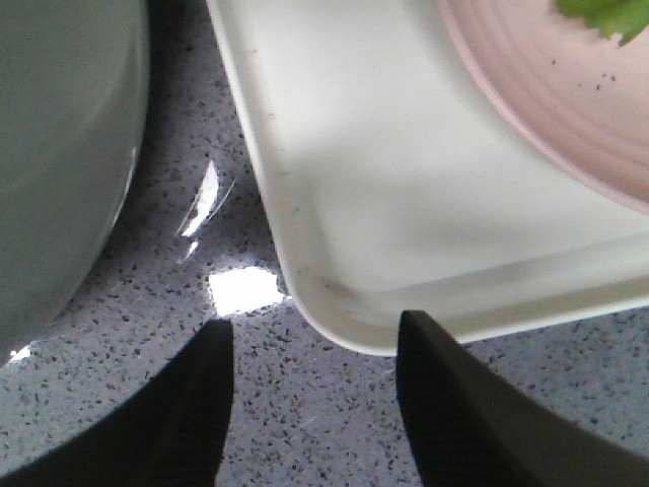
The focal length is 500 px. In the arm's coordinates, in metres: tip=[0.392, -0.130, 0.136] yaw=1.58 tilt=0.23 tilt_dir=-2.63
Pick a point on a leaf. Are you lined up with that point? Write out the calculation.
Leaf: pixel (625, 17)
Spot straight below the gripper: (328, 280)
Error right in the picture ≈ 0.080 m
Error up in the picture ≈ 0.083 m
Picture right, in the arm's axes = (cos(yaw), sin(yaw)) = (cos(1.58), sin(1.58)) = (-0.009, 1.000)
Picture up, in the arm's axes = (-sin(yaw), cos(yaw)) = (-1.000, -0.009)
Move = error right × picture right + error up × picture up = 0.080 × (-0.009, 1.000) + 0.083 × (-1.000, -0.009) = (-0.084, 0.079) m
Goal = tip + move = (0.392, -0.130) + (-0.084, 0.079) = (0.308, -0.051) m
Length of the move = √((-0.084)² + 0.079²) = 0.115 m
Lined up (within 0.02 m)? 0.115 ≥ 0.02, so no
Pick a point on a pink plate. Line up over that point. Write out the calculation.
Pink plate: pixel (571, 90)
Spot straight below the gripper: (328, 280)
Error right in the picture ≈ 0.075 m
Error up in the picture ≈ 0.065 m
Picture right, in the arm's axes = (cos(yaw), sin(yaw)) = (cos(1.58), sin(1.58)) = (-0.009, 1.000)
Picture up, in the arm's axes = (-sin(yaw), cos(yaw)) = (-1.000, -0.009)
Move = error right × picture right + error up × picture up = 0.075 × (-0.009, 1.000) + 0.065 × (-1.000, -0.009) = (-0.066, 0.074) m
Goal = tip + move = (0.392, -0.130) + (-0.066, 0.074) = (0.326, -0.056) m
Length of the move = √((-0.066)² + 0.074²) = 0.099 m
Lined up before the move (within 0.02 m)? 0.099 ≥ 0.02, so no
